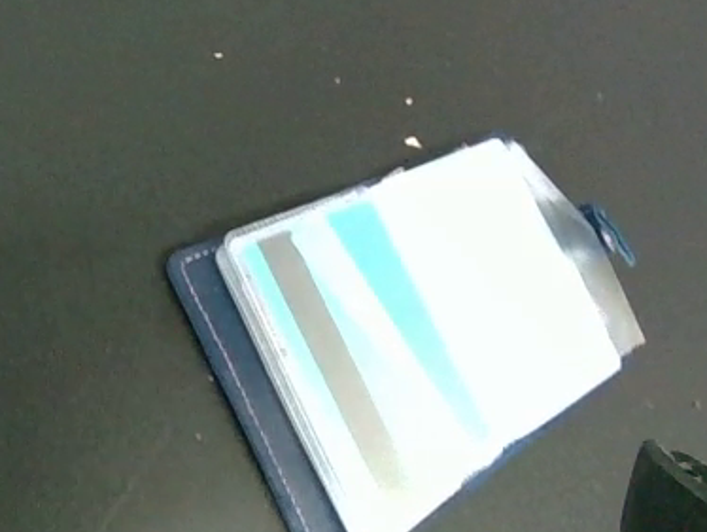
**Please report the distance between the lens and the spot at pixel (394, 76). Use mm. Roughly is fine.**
286 mm

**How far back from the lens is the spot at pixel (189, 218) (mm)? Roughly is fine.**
220 mm

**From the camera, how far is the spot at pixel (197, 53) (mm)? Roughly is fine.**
241 mm

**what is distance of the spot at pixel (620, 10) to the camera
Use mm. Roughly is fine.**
389 mm

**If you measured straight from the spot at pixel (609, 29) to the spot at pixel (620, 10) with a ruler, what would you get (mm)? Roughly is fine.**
21 mm

